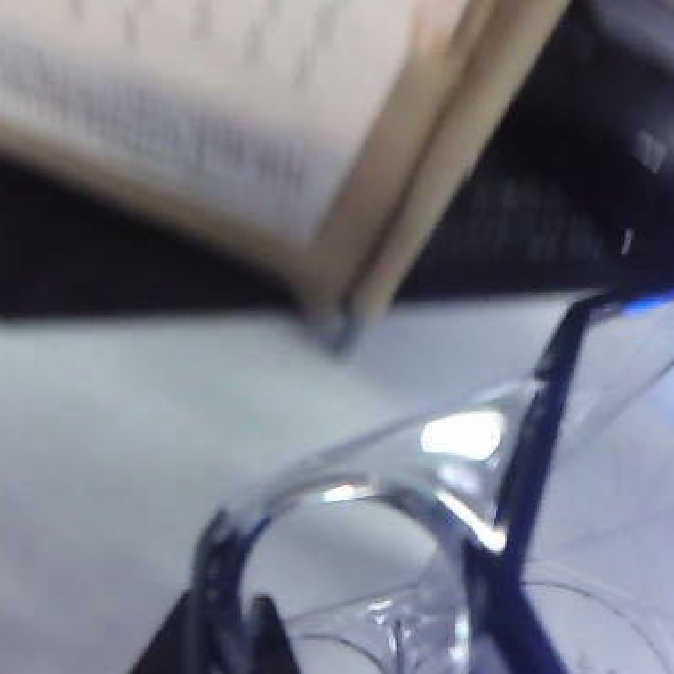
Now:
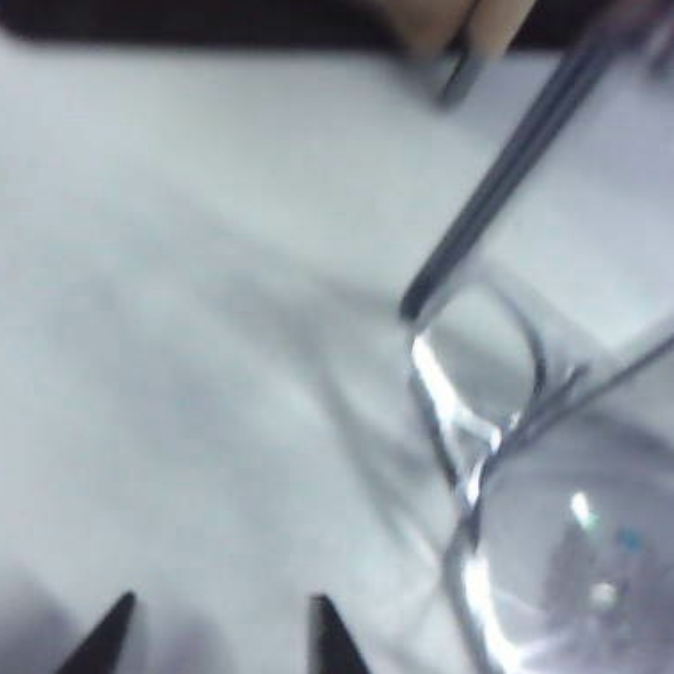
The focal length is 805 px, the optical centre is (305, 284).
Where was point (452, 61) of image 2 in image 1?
[342, 322]
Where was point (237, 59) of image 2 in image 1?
[170, 325]
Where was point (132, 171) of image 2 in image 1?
[84, 426]
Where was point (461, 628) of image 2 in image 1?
out of view
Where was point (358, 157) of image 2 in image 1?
[268, 402]
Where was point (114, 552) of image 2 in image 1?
out of view
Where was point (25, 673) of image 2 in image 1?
out of view
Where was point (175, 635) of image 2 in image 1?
out of view
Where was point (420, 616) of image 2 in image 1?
out of view
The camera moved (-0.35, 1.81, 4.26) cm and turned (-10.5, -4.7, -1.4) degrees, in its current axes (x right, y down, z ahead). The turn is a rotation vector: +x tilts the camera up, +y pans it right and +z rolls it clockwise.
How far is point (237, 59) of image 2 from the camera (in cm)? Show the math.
Same point in image 1: (170, 325)
Lens distortion: small
With the camera's turn undone = (170, 325) rotated by (10.5, 4.7, 1.4) degrees = (237, 175)
Parallax in y = 175 − 59 = 116 px
Pixels from centre = 175 − 284 = -109 px
Depth = (focal length × move down − pixels from centre × move ahead) ÷ parallax = (805 × 1.81 − (-109) × 4.26) ÷ 116 = (1457.05 − (-464.34)) ÷ 116 = 1921.39 ÷ 116 = 16.6 cm
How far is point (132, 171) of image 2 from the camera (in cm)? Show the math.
Same point in image 1: (84, 426)
Lens distortion: small
With the camera's turn undone = (84, 426) rotated by (10.5, 4.7, 1.4) degrees = (155, 271)
Parallax in y = 271 − 171 = 100 px
Pixels from centre = 271 − 284 = -13 px
Depth = (focal length × move down − pixels from centre × move ahead) ÷ parallax = (805 × 1.81 − (-13) × 4.26) ÷ 100 = (1457.05 − (-55.38)) ÷ 100 = 1512.43 ÷ 100 = 15.1 cm
